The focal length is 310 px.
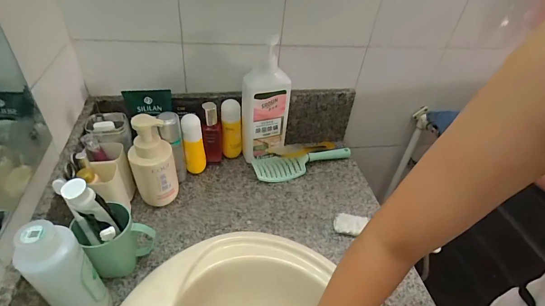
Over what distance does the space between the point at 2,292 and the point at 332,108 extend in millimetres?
669

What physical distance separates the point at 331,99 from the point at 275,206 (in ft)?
0.961

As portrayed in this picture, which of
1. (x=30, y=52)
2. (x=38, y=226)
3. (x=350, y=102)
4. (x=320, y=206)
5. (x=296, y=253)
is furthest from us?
(x=350, y=102)

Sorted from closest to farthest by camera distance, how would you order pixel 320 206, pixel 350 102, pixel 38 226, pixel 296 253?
pixel 38 226, pixel 296 253, pixel 320 206, pixel 350 102

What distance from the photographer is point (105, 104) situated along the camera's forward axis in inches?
25.37

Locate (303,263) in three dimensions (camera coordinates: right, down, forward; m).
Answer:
(0.058, 0.206, 0.577)

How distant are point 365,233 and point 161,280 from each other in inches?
14.23

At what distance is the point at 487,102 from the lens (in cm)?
27.8

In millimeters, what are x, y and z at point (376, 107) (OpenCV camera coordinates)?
(271, -118, 809)

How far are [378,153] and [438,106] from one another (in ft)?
0.666

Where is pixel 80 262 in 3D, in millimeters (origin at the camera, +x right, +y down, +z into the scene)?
(-240, 137, 389)

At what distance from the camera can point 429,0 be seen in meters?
0.654

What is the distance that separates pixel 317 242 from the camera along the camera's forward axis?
23.79 inches

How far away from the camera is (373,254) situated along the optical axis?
362 mm

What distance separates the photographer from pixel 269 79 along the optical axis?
61.4cm

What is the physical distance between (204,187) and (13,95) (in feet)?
1.238

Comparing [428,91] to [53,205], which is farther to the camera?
[428,91]

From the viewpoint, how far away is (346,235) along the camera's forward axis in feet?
2.013

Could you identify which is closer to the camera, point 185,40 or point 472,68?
point 185,40

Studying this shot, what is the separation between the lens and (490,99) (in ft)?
0.900

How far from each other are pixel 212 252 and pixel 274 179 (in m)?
0.221

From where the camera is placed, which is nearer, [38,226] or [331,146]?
[38,226]

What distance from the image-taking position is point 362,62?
2.413ft
